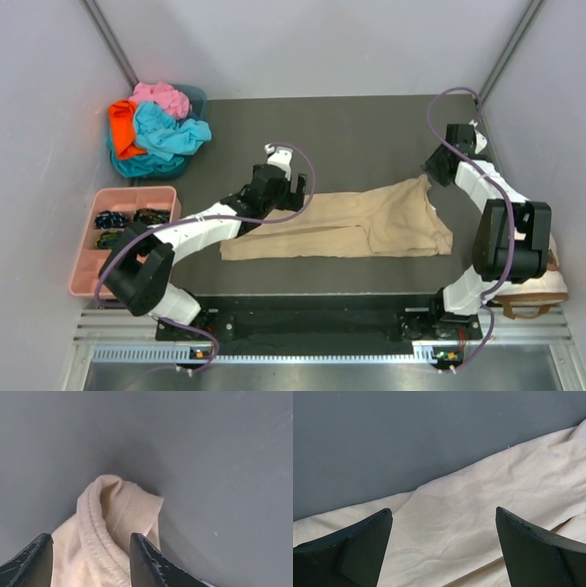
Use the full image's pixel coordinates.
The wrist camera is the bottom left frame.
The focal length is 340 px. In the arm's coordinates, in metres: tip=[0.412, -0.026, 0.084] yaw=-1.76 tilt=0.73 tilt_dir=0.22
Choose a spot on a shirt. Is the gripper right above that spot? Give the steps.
Shirt: at (112, 510)
Where the gripper would land: (109, 522)
Gap right in the image: about -0.002 m
Gap up in the image: about 0.004 m
Image right, in the arm's axes = (cos(yaw), sin(yaw)) = (cos(-1.76), sin(-1.76)) = (-0.188, -0.982)
Image up, in the arm's axes = (-sin(yaw), cos(yaw)) = (0.982, -0.188)
Move = gap right * image right + gap up * image up = -0.002 * (-0.188, -0.982) + 0.004 * (0.982, -0.188) = (0.004, 0.001) m
Target = tip + move = (0.412, -0.026) + (0.004, 0.001) = (0.416, -0.025) m
Distance to move = sqrt(0.004^2 + 0.001^2) = 0.004 m
Lined up (within 0.02 m)? 0.004 < 0.02, so yes
